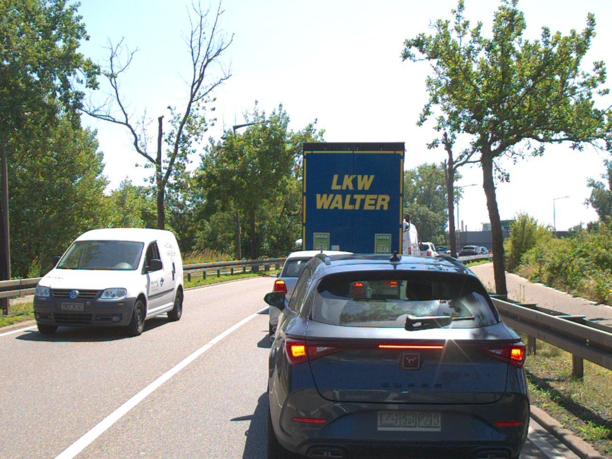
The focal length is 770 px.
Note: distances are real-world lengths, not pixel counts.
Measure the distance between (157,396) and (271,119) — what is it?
32.7m

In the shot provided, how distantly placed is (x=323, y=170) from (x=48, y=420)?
44.1 ft

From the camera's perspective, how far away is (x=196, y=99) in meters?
29.5

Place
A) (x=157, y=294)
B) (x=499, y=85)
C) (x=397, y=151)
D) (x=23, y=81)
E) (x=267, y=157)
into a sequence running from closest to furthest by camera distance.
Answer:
(x=157, y=294) → (x=499, y=85) → (x=23, y=81) → (x=397, y=151) → (x=267, y=157)

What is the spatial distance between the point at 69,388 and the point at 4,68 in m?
10.9

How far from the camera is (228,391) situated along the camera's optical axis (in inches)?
320

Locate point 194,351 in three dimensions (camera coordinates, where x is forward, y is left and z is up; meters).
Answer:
(11.17, 1.62, -1.70)

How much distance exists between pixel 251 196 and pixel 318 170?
20.8m

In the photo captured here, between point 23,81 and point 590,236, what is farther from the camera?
point 590,236

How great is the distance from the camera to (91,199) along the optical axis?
29840 millimetres

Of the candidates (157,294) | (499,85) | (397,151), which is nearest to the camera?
(157,294)

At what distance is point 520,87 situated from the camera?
15360mm

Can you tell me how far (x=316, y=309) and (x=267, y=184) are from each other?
36929mm

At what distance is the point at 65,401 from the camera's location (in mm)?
7527

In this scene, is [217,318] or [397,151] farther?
[397,151]

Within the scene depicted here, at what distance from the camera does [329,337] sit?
4.53m

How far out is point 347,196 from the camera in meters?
19.4

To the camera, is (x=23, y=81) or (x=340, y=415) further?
(x=23, y=81)

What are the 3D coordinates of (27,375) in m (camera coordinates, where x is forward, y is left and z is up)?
(8.91, 3.26, -1.63)

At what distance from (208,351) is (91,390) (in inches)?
127

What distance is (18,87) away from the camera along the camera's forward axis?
17483 mm

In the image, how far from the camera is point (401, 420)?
4.38m

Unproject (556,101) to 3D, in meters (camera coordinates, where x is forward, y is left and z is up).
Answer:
(14.41, -4.66, 2.27)
